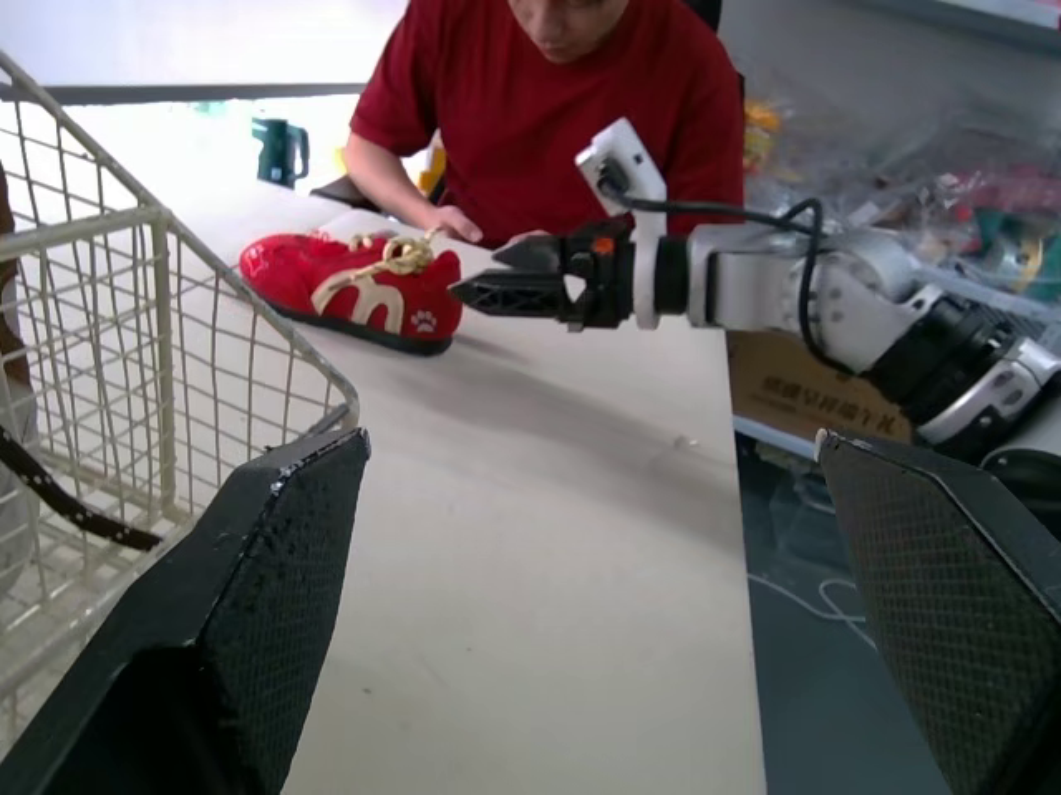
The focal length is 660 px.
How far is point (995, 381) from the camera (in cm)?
31.0
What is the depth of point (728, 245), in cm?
37.7
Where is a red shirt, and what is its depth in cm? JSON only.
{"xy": [547, 91], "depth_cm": 87.9}
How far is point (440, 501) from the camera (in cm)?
32.7
